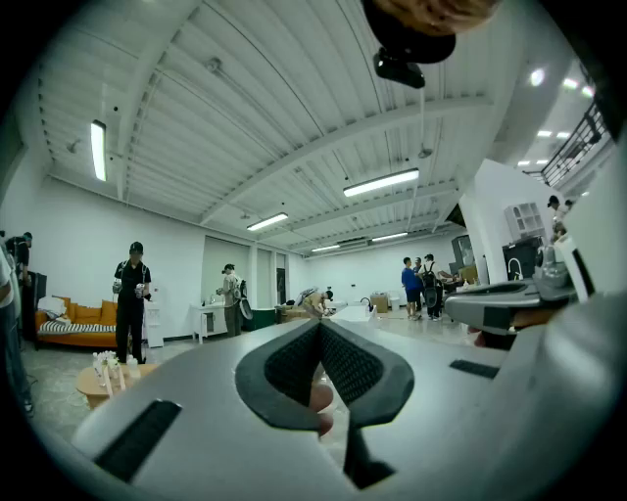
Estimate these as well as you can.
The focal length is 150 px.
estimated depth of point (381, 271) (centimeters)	514
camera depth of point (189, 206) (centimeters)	253
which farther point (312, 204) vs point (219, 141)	point (312, 204)
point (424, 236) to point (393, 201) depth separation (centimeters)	180
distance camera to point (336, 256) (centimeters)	587
